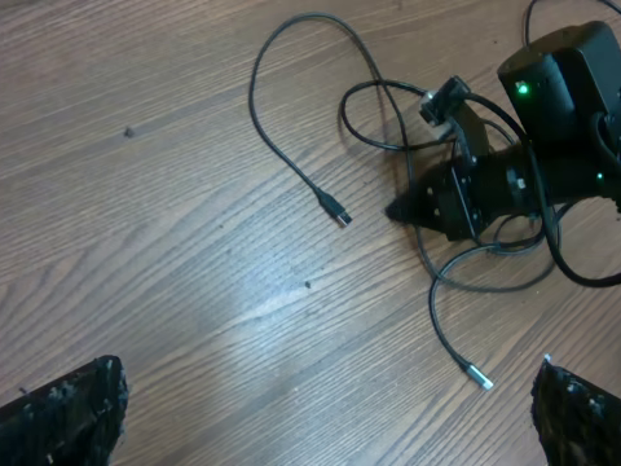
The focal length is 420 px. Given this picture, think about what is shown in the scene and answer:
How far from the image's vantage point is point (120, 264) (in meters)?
0.390

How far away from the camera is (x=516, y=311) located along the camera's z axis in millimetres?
446

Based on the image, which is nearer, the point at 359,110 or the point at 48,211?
the point at 48,211

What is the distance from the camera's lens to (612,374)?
448 millimetres

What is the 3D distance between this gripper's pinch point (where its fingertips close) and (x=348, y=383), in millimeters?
324

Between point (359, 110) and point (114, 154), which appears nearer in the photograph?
point (114, 154)

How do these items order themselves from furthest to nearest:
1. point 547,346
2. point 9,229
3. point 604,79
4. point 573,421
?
point 547,346
point 9,229
point 604,79
point 573,421

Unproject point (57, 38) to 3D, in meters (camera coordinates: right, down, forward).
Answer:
(-0.250, -0.193, 0.429)

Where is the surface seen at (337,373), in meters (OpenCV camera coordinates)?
(0.026, 0.134, 0.399)

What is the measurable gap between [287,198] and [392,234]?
0.381 feet

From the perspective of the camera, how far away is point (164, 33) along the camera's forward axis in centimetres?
45.1

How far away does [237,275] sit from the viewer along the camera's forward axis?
15.95 inches

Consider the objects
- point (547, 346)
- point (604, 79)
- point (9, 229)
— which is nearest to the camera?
point (604, 79)

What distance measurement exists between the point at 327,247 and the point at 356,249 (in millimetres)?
30

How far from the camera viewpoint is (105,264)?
0.387 metres

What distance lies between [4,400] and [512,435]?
0.462 metres

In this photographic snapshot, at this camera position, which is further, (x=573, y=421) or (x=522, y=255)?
(x=522, y=255)

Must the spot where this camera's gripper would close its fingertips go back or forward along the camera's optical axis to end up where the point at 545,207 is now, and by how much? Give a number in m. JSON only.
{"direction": "forward", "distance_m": 0.223}

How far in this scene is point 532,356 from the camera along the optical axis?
1.435 feet

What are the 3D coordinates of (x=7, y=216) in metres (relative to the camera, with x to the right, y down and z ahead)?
(-0.266, -0.014, 0.384)

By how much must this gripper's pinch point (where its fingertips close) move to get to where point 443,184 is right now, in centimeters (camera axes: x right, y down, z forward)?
(11.3, -7.7, 27.1)

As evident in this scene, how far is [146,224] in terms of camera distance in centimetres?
40.2

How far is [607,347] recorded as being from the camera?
455 mm

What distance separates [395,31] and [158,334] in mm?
429

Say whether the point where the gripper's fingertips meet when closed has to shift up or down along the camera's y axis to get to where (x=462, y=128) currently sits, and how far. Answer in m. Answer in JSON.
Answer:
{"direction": "up", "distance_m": 0.125}

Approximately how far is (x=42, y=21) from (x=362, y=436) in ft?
1.676

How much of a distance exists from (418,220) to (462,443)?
22.4 cm
